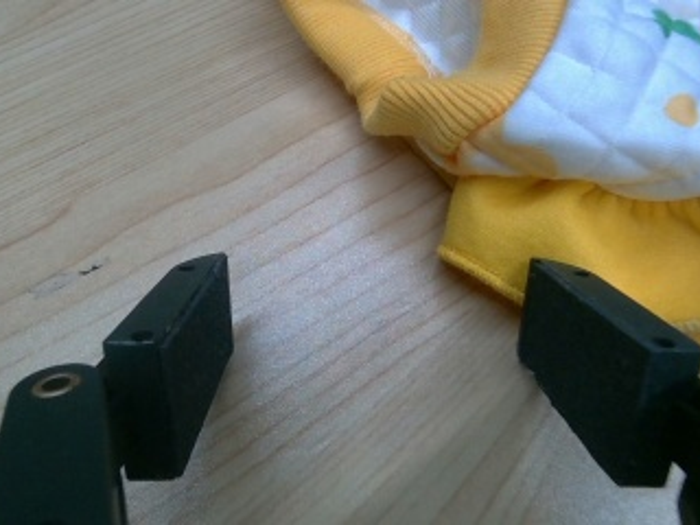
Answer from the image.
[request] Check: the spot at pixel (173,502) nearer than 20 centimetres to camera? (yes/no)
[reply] yes
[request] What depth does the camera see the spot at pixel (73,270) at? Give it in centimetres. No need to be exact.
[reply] 11 centimetres
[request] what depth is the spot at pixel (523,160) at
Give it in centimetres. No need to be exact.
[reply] 10 centimetres
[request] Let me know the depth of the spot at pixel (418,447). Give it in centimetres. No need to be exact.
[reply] 10 centimetres
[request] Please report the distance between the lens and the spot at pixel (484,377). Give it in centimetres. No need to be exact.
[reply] 10 centimetres
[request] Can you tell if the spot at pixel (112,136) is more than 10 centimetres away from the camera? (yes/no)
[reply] yes
